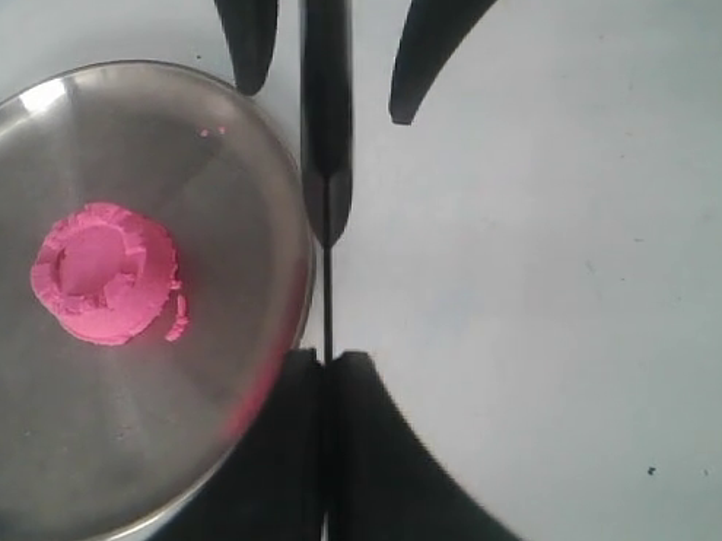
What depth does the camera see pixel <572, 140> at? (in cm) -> About 35.4 cm from the camera.
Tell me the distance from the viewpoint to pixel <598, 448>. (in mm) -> Its depth is about 308 mm.
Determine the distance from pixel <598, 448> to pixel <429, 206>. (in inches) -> Roughly 5.2 in.
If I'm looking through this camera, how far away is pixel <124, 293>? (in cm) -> 34.6 cm from the camera.
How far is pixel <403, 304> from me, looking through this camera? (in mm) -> Around 346 mm.
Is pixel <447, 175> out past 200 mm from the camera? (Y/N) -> Y
